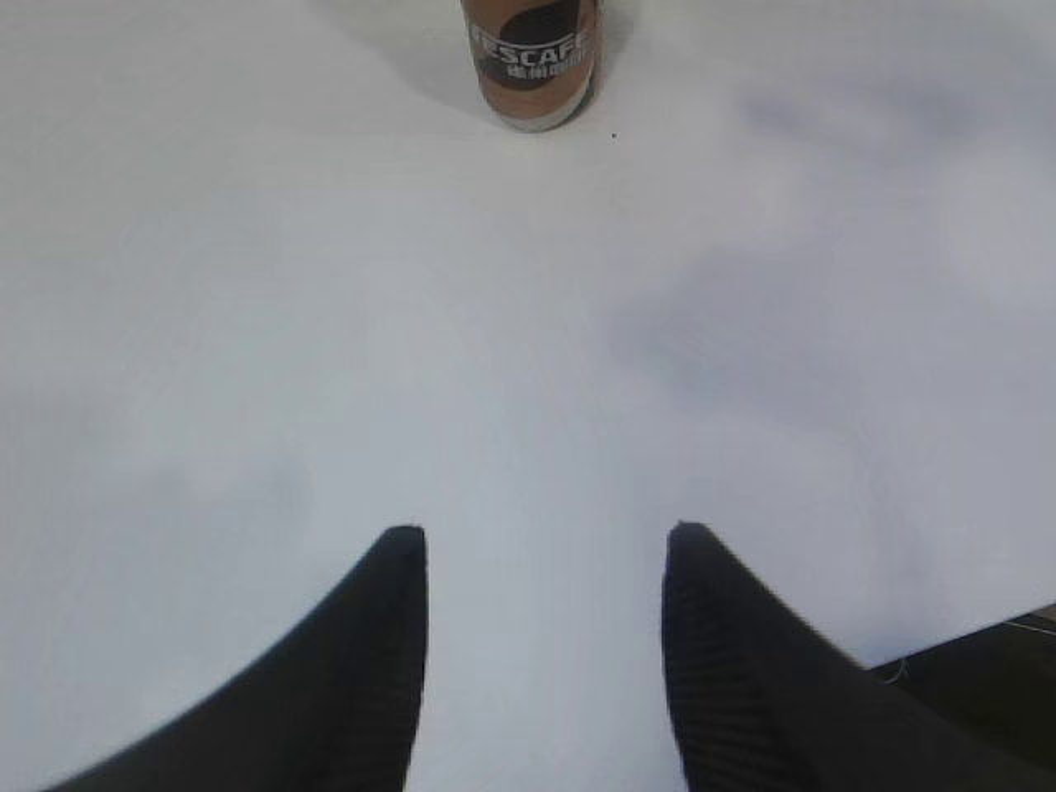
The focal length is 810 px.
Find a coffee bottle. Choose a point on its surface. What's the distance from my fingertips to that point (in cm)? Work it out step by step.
Where the fingertips would meet: at (545, 584), depth ≈ 12.0 cm
Coffee bottle: at (532, 56), depth ≈ 32.5 cm
Forward = object depth - fingertip depth = 32.5 - 12.0 = 20.5 cm
Right of the fingertips ≈ -0.1 cm
Down from the fingertips ≈ -15.7 cm
Total distance = sqrt(forward^2 + right^2 + down^2) = sqrt(20.5^2 + (-0.1)^2 + (-15.7)^2) = 25.8 cm
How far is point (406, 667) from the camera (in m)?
0.10
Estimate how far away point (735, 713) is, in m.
0.09
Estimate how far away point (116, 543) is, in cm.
35.1
